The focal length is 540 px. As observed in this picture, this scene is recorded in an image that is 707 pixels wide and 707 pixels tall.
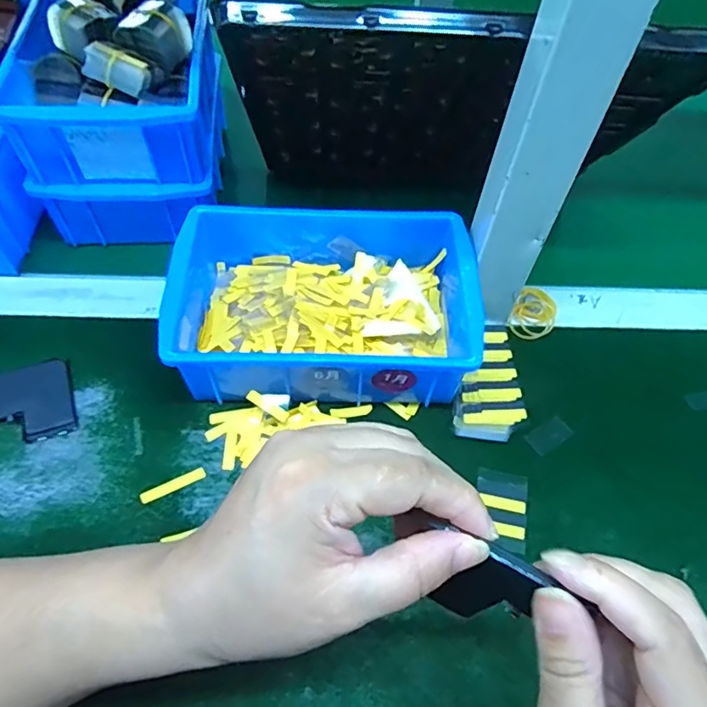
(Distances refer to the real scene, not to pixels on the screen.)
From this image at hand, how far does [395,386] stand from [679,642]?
0.716 ft

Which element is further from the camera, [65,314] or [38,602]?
[65,314]

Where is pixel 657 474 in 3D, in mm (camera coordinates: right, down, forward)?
(207, 83, 360)

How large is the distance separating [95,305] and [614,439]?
1.294ft

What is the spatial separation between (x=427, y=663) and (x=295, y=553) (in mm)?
175

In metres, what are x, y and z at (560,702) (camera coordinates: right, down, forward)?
(0.068, 0.114, 0.171)

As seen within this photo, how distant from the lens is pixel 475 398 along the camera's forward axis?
1.232 feet

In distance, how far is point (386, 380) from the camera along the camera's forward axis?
0.350m

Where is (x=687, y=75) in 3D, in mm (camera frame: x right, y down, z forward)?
(204, -169, 330)

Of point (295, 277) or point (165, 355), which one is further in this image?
point (295, 277)

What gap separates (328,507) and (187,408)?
0.218 m

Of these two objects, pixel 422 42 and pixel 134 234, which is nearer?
pixel 422 42

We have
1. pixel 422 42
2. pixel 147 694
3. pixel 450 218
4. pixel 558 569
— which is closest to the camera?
pixel 558 569

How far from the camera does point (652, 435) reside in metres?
0.381

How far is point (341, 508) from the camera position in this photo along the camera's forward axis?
0.548ft

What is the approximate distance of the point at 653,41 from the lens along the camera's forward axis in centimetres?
29.4

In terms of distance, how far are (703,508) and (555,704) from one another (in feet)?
0.797

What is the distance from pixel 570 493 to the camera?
1.138 feet

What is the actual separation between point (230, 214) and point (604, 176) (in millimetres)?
370

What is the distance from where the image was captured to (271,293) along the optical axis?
400 mm

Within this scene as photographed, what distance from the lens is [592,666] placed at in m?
0.172

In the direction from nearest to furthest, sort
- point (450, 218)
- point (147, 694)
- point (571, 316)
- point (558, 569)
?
point (558, 569)
point (147, 694)
point (450, 218)
point (571, 316)

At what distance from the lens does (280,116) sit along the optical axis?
0.432 metres
